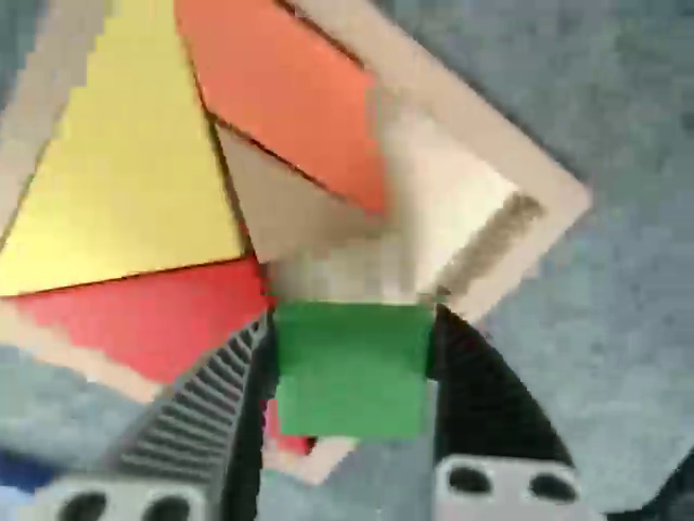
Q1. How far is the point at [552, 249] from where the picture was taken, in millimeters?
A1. 129mm

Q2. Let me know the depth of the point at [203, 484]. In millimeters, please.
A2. 76mm

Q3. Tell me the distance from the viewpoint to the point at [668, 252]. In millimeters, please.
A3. 130mm

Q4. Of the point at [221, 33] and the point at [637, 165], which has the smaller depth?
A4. the point at [221, 33]

